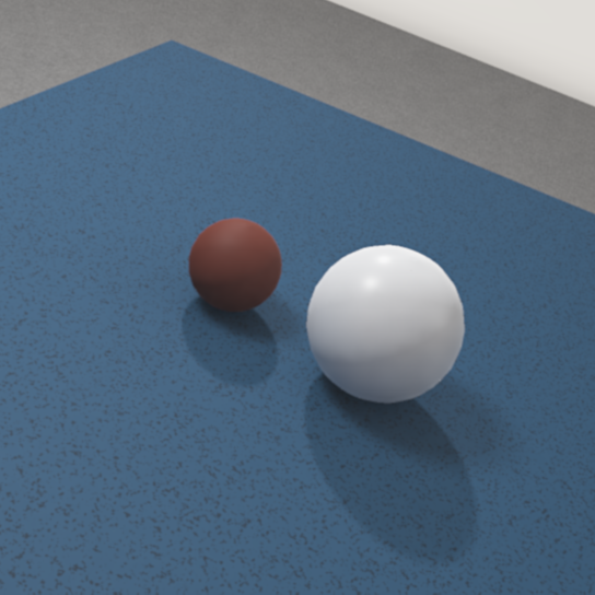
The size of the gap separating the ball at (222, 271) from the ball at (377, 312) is 0.021 m.
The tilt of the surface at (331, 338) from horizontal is 90 degrees.
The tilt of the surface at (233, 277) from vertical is 15 degrees.
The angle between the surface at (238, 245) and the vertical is 53 degrees.
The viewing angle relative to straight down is 60 degrees.
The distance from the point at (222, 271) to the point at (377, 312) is 0.077 m.
